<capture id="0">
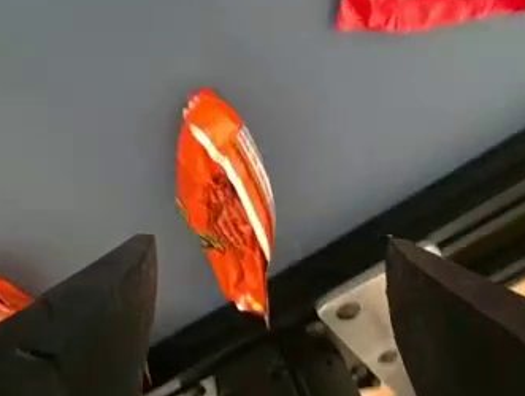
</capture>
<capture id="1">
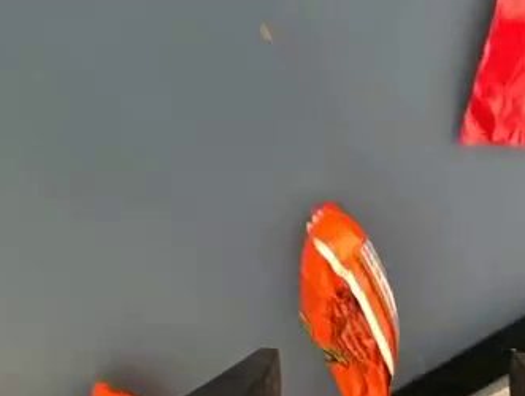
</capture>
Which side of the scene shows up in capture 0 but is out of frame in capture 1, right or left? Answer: Right.
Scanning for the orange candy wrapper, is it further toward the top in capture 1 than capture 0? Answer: No.
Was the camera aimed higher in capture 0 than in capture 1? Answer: No.
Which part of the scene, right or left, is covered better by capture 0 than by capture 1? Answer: Right.
